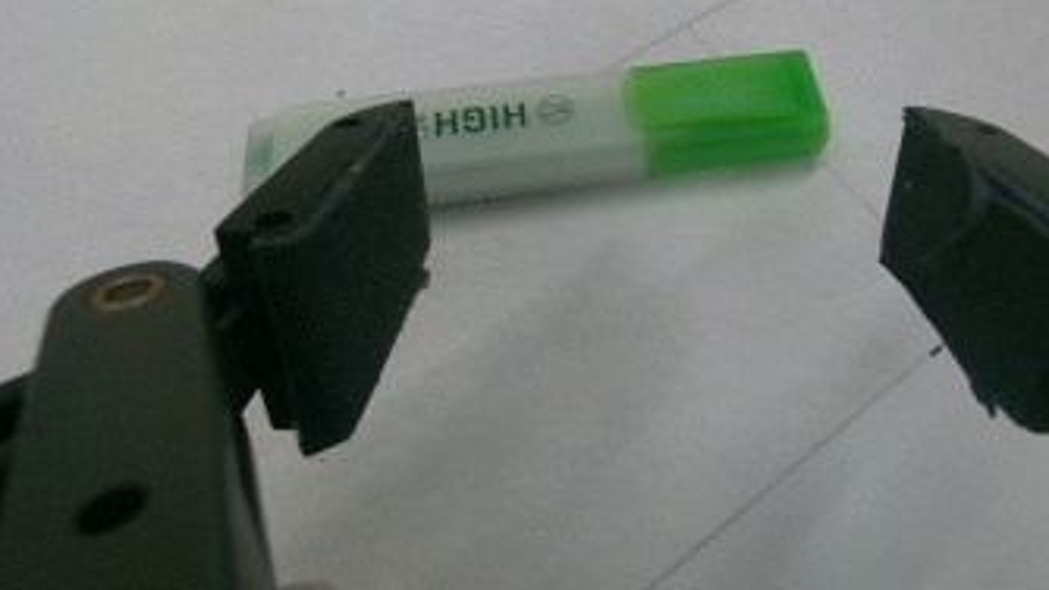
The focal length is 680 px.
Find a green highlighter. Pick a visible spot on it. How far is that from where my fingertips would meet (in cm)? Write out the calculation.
Where the fingertips would meet: at (642, 184), depth ≈ 10.8 cm
Green highlighter: at (532, 136), depth ≈ 14.0 cm
Forward = object depth − fingertip depth = 14.0 − 10.8 = 3.2 cm
Right of the fingertips ≈ -2.1 cm
Down from the fingertips ≈ -1.1 cm
Total distance = √(forward² + right² + down²) = √(3.2² + (-2.1)² + (-1.1)²) = 4.0 cm
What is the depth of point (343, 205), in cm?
8.2
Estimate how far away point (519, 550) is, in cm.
11.5
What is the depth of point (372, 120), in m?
0.099
